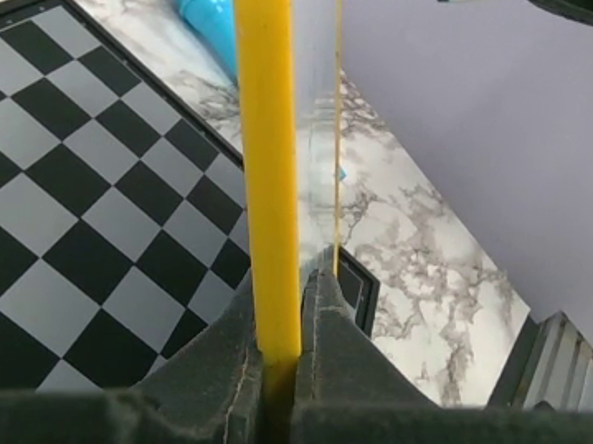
how far away is the point at column 567, row 363 from the camera in this shot
In cm, please. Leave out the unit.

72.3

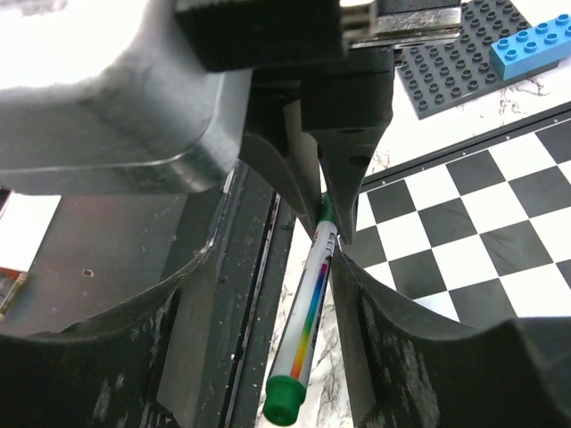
how far away is the point at column 428, row 56 from the camera in this shot
In cm, please. Leave out the unit.

37.8

